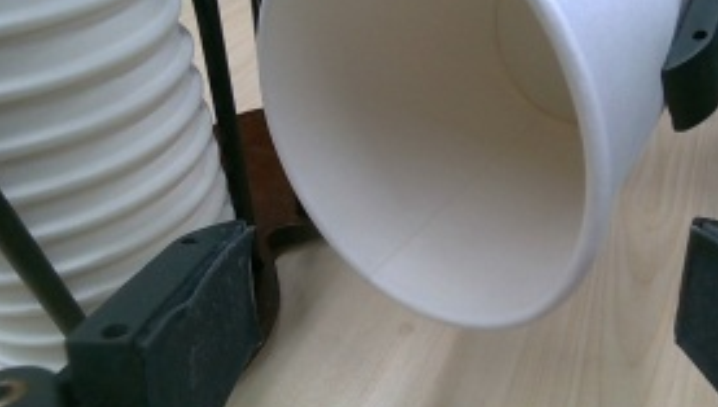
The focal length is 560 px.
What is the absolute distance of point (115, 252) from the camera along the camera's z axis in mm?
152

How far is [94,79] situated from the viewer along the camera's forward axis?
0.429ft

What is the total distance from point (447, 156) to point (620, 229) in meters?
0.153

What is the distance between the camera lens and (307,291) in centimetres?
22.9

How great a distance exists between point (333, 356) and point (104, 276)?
8.3cm

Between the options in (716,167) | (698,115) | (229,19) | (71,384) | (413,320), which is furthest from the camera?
(229,19)

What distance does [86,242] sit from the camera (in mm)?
148

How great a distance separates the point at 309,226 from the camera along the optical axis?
0.247 meters

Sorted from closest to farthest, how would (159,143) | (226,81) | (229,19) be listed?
(159,143)
(226,81)
(229,19)

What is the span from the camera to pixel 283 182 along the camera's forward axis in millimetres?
270

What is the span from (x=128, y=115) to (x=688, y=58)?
0.421 feet

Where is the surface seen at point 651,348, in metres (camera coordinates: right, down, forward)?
(0.110, 0.054, 0.200)

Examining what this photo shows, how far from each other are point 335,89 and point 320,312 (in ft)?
0.377

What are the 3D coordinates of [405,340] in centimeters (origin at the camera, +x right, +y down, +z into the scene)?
(1.8, 5.1, 20.8)

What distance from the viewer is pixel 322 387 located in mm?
194

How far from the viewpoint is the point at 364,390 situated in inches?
7.57

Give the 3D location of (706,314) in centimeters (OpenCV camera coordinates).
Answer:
(4.9, 1.6, 7.5)

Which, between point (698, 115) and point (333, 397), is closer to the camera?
point (698, 115)

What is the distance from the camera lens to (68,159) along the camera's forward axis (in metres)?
0.135

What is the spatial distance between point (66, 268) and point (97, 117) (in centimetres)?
4.1

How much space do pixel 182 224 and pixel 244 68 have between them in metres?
0.247

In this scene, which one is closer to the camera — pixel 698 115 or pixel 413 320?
pixel 698 115

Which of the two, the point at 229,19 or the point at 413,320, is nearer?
the point at 413,320
